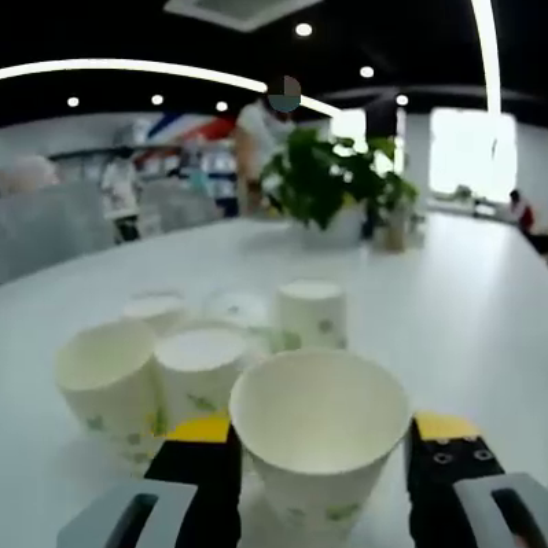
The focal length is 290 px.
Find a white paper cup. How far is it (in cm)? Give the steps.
Location: (311, 306)
Edge pixels: (276, 313), (345, 313)
Size in the image = 345 - 276 = 69 px
Actual size ~ 5.1 cm
Distance = focal length * actual size / size in the image = 290 * 5.1 / 69 = 21.4 cm
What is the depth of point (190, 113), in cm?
439.4
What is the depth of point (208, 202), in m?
2.58
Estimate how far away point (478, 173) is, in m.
4.21
